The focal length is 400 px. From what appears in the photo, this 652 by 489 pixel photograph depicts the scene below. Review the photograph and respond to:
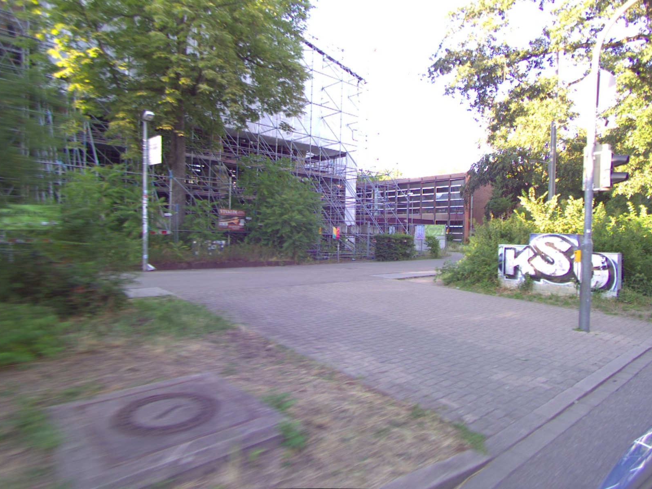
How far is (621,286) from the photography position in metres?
9.13

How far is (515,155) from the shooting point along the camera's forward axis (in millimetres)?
36661

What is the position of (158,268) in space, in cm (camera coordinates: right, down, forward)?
(-525, 72, 1259)

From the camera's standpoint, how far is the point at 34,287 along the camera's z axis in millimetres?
5072

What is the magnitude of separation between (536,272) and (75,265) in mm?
10098

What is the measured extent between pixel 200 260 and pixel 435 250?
1410 centimetres

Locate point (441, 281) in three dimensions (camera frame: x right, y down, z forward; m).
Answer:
(3.47, 1.08, 12.22)

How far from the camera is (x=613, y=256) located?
30.2 ft

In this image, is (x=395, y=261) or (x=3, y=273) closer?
(x=3, y=273)

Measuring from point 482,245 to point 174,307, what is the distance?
9.59 meters

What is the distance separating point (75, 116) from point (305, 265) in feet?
38.4

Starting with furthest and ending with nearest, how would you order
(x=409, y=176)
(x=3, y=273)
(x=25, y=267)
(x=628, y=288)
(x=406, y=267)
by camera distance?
(x=409, y=176)
(x=406, y=267)
(x=628, y=288)
(x=25, y=267)
(x=3, y=273)

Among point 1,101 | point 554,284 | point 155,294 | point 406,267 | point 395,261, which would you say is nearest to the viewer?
point 1,101

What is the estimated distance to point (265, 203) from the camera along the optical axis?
1717cm

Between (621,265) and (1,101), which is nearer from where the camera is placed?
(1,101)

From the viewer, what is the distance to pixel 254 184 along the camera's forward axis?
19.4 m

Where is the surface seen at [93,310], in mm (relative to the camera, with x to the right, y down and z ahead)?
(-3147, 857, 5443)

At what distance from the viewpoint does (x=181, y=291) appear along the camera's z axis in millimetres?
8396

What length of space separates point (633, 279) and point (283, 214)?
1108 cm

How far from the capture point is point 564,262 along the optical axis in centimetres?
993

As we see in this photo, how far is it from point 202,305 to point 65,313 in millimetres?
2308

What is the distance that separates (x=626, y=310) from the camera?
27.9 ft

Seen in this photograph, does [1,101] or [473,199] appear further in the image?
[473,199]
